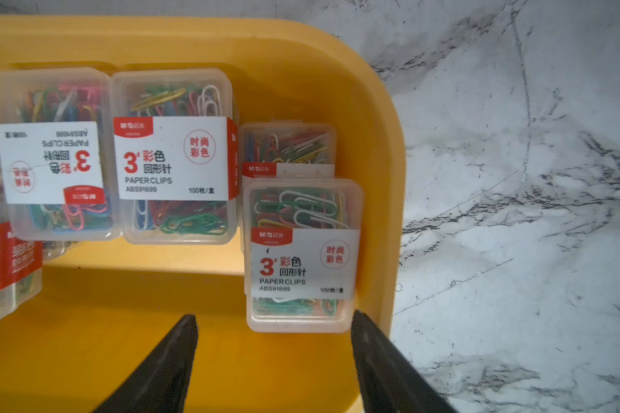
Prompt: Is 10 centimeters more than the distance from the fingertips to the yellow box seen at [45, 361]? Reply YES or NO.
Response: NO

